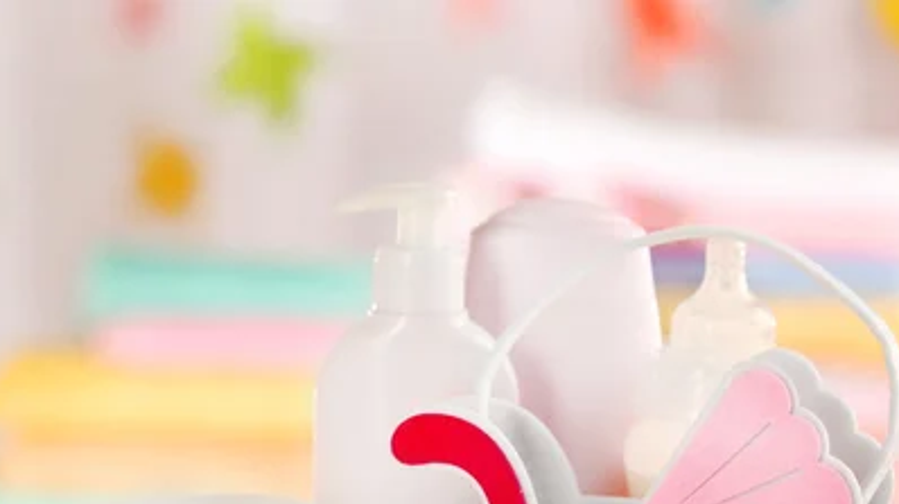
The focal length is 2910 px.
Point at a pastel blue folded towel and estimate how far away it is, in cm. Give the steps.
Location: (220, 288)
Endpoints: (86, 283), (369, 290)
Apparent size = √((369 - 86)² + (290 - 283)²) = 283 px
Real size ≈ 19.2 cm
Distance from the camera = focal length × real size / apparent size = 2910 × 19.2 / 283 = 197.4 cm
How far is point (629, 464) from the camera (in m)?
1.212
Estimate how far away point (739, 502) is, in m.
1.150
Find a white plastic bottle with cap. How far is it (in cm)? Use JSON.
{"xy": [400, 371], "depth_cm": 119.2}
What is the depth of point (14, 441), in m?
1.840
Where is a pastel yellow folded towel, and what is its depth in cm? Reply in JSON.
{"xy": [141, 398], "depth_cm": 187.0}
